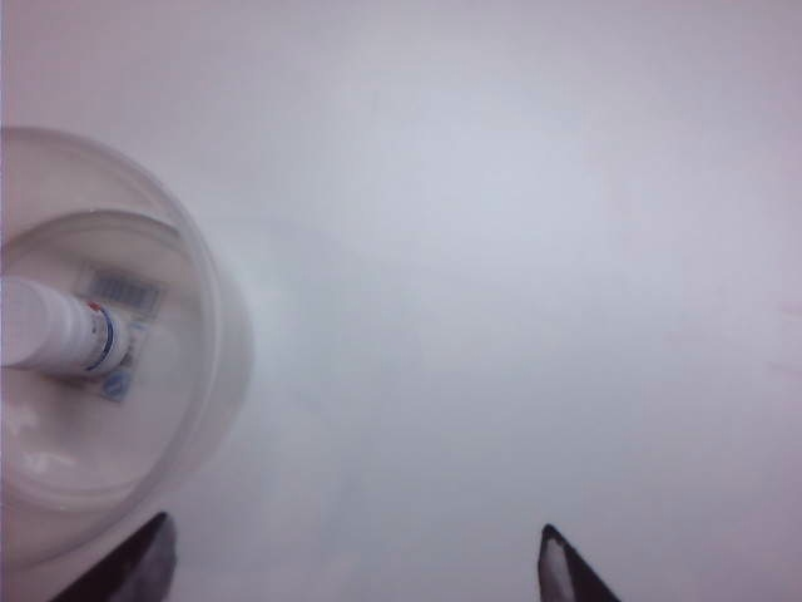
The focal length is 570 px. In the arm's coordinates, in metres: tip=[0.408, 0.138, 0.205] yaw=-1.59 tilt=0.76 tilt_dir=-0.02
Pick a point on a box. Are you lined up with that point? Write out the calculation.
Box: at (221, 325)
Going straight down, the gripper lands at: (392, 458)
Gap right in the image ≈ -0.083 m
Gap up in the image ≈ 0.059 m
Image right, in the arm's axes = (cos(yaw), sin(yaw)) = (cos(-1.59), sin(-1.59)) = (-0.019, -1.000)
Image up, in the arm's axes = (-sin(yaw), cos(yaw)) = (1.000, -0.019)
Move = gap right · image right + gap up · image up = -0.083 · (-0.019, -1.000) + 0.059 · (1.000, -0.019) = (0.061, 0.082) m
New position = tip + move = (0.408, 0.138) + (0.061, 0.082) = (0.469, 0.220) m
Distance to move = √(0.061² + 0.082²) = 0.102 m
Lined up (within 0.02 m)? 0.102 ≥ 0.02, so no
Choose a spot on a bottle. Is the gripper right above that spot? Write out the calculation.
Bottle: at (55, 332)
Going straight down, the gripper lands at: (392, 458)
Gap right in the image ≈ -0.120 m
Gap up in the image ≈ 0.046 m
Image right, in the arm's axes = (cos(yaw), sin(yaw)) = (cos(-1.59), sin(-1.59)) = (-0.019, -1.000)
Image up, in the arm's axes = (-sin(yaw), cos(yaw)) = (1.000, -0.019)
Move = gap right · image right + gap up · image up = -0.120 · (-0.019, -1.000) + 0.046 · (1.000, -0.019) = (0.048, 0.119) m
New position = tip + move = (0.408, 0.138) + (0.048, 0.119) = (0.456, 0.257) m
Distance to move = √(0.048² + 0.119²) = 0.128 m
Lined up (within 0.02 m)? 0.128 ≥ 0.02, so no
